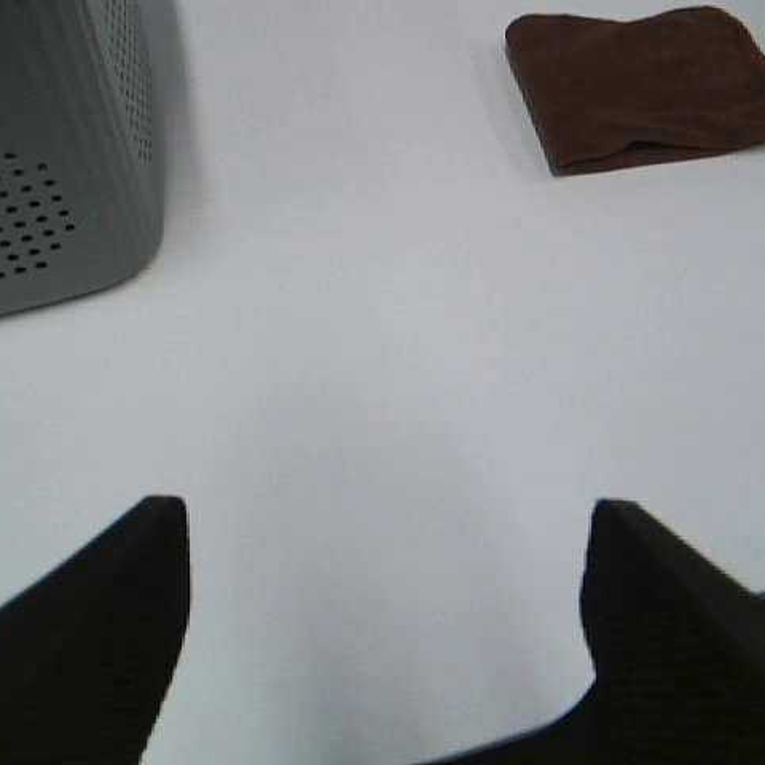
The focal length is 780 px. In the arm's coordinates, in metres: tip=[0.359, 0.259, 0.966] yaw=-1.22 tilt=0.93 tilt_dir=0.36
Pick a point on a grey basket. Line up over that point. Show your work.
Grey basket: at (23, 203)
Going straight down, the gripper lands at: (380, 743)
Offset right in the image ≈ -0.170 m
Offset up in the image ≈ 0.218 m
Image right, in the arm's axes = (cos(yaw), sin(yaw)) = (cos(-1.22), sin(-1.22)) = (0.344, -0.939)
Image up, in the arm's axes = (-sin(yaw), cos(yaw)) = (0.939, 0.344)
Move = offset right × image right + offset up × image up = -0.170 × (0.344, -0.939) + 0.218 × (0.939, 0.344) = (0.146, 0.235) m
Goal = tip + move = (0.359, 0.259) + (0.146, 0.235) = (0.505, 0.494) m
Distance to move = √(0.146² + 0.235²) = 0.277 m
Lined up already (within 0.02 m)? 0.277 ≥ 0.02, so no
